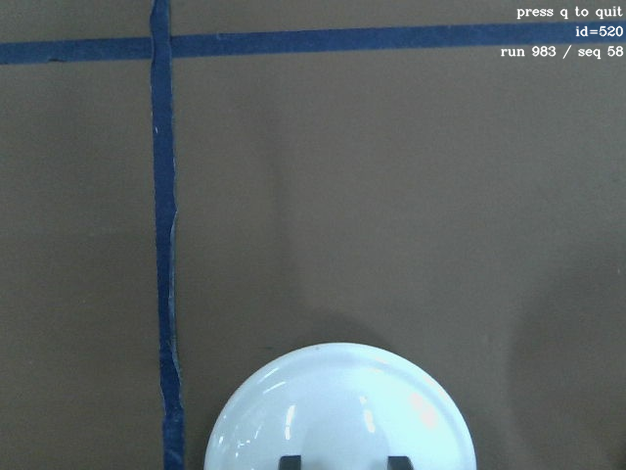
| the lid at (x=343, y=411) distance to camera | 18 centimetres. |
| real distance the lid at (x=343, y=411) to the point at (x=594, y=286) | 12 centimetres. |
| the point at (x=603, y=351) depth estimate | 20 centimetres. |
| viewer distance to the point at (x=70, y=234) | 20 centimetres. |
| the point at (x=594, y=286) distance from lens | 20 centimetres. |
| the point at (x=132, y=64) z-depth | 20 centimetres. |
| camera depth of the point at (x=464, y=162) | 20 centimetres. |
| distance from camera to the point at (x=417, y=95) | 20 centimetres. |
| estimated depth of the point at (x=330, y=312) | 20 centimetres. |
